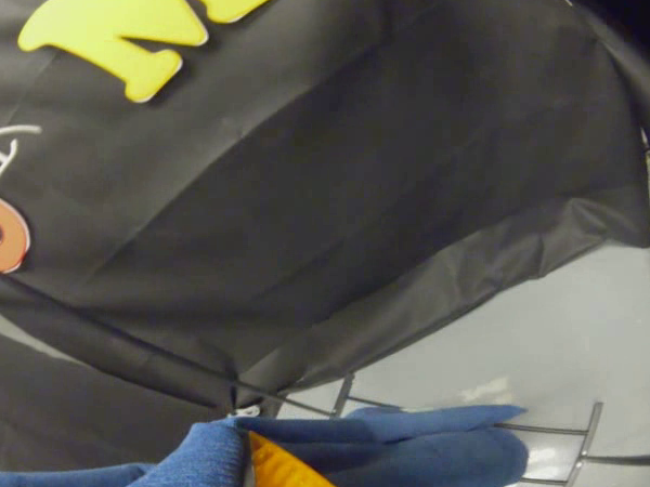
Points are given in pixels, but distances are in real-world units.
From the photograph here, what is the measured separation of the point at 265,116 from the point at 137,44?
0.25 m

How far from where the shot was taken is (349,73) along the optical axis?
0.53m

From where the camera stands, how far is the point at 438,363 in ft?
3.07

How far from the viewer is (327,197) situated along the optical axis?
70.5cm

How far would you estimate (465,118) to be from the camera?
65.4cm

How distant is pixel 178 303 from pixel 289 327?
0.35 meters

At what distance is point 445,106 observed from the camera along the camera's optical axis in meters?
0.62

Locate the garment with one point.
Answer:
(399, 455)

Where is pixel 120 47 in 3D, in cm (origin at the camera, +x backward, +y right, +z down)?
(-37.7, -26.4, -35.9)

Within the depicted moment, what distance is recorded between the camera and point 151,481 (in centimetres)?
7.6

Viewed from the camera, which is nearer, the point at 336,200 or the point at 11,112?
the point at 11,112

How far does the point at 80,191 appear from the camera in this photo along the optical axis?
0.51 meters

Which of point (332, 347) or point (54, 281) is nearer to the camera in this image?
point (54, 281)

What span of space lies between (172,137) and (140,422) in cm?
94.2

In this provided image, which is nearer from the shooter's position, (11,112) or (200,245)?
(11,112)

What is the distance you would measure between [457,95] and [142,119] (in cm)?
58.7

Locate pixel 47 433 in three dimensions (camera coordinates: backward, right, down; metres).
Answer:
(-0.581, -0.740, 0.582)

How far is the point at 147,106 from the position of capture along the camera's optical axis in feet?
1.52
